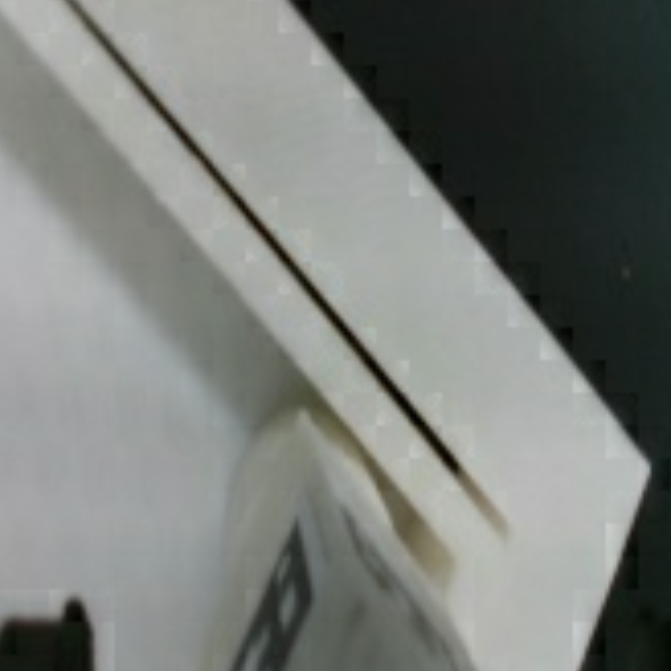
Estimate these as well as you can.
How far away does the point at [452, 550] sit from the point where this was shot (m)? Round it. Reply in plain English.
0.12 m.
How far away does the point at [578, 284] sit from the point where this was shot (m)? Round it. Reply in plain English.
0.15 m.
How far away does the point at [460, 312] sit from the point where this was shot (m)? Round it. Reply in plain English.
0.11 m.
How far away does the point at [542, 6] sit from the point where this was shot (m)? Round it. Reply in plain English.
0.14 m.
